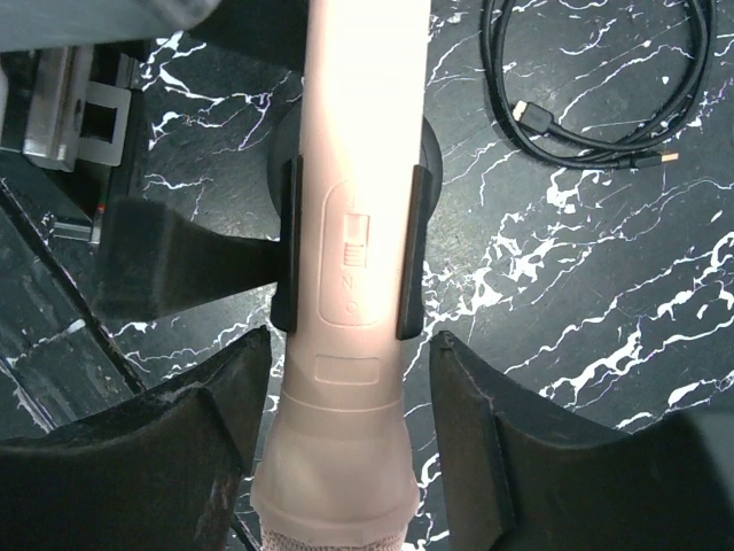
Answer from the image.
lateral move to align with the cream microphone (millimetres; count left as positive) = 2
